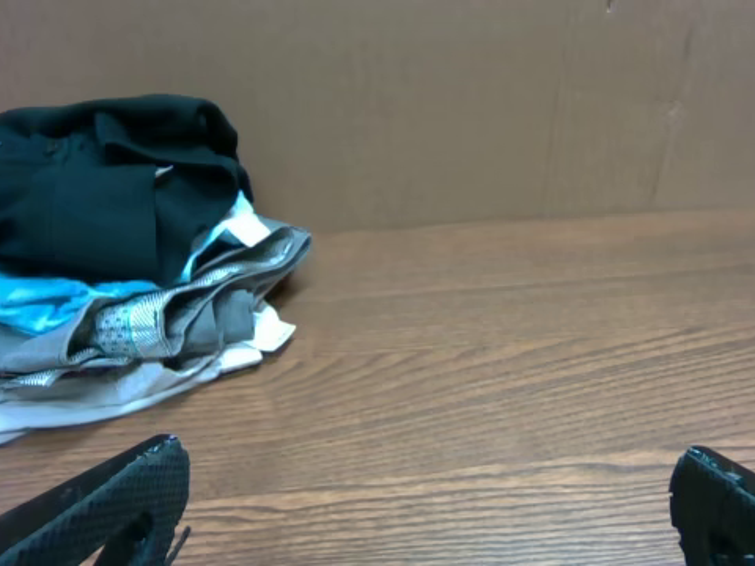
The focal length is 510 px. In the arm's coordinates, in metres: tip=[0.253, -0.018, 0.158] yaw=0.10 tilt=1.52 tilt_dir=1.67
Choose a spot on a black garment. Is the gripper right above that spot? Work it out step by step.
Black garment: pixel (52, 203)
Spot straight below the gripper: below the picture
Gap right in the picture ≈ -0.230 m
Gap up in the picture ≈ 0.223 m
Picture right, in the arm's axes = (cos(yaw), sin(yaw)) = (cos(0.10), sin(0.10)) = (0.995, 0.100)
Picture up, in the arm's axes = (-sin(yaw), cos(yaw)) = (-0.100, 0.995)
Move = gap right × picture right + gap up × picture up = -0.230 × (0.995, 0.100) + 0.223 × (-0.100, 0.995) = (-0.251, 0.199) m
Target = tip + move = (0.253, -0.018) + (-0.251, 0.199) = (0.002, 0.181) m
Distance to move = √((-0.251)² + 0.199²) = 0.320 m
Lined up (within 0.02 m)? 0.320 ≥ 0.02, so no
